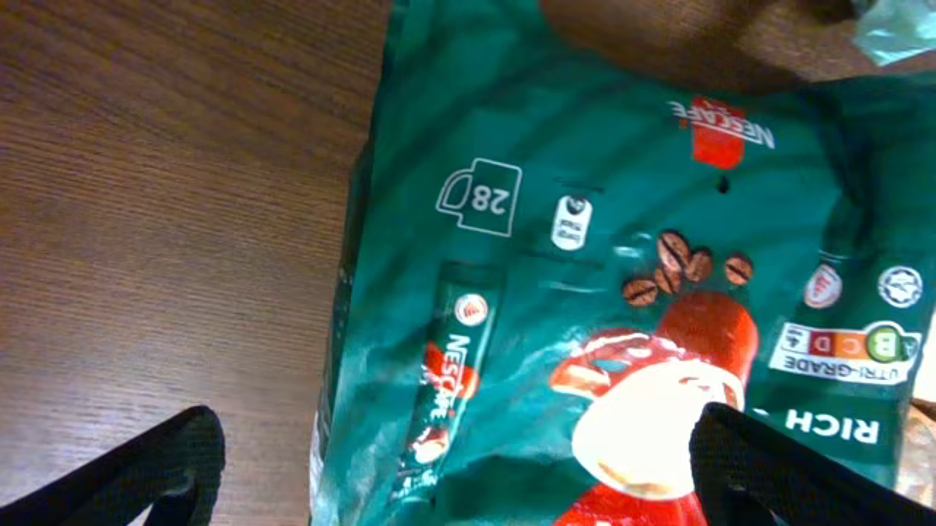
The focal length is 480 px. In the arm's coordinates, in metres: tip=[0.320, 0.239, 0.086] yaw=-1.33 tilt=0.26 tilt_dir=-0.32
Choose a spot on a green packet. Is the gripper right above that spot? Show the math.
Green packet: at (638, 247)
Spot straight below the gripper: (452, 375)
Offset right in the picture ~ 0.049 m
Offset up in the picture ~ 0.030 m
Picture right, in the arm's axes = (cos(yaw), sin(yaw)) = (cos(-1.33), sin(-1.33)) = (0.238, -0.971)
Picture up, in the arm's axes = (-sin(yaw), cos(yaw)) = (0.971, 0.238)
Move = offset right * picture right + offset up * picture up = 0.049 * (0.238, -0.971) + 0.030 * (0.971, 0.238) = (0.041, -0.040) m
Target = tip + move = (0.320, 0.239) + (0.041, -0.040) = (0.361, 0.199) m
Length of the move = sqrt(0.041**2 + (-0.040)**2) = 0.057 m
Lined up (within 0.02 m)? 0.057 >= 0.02, so no
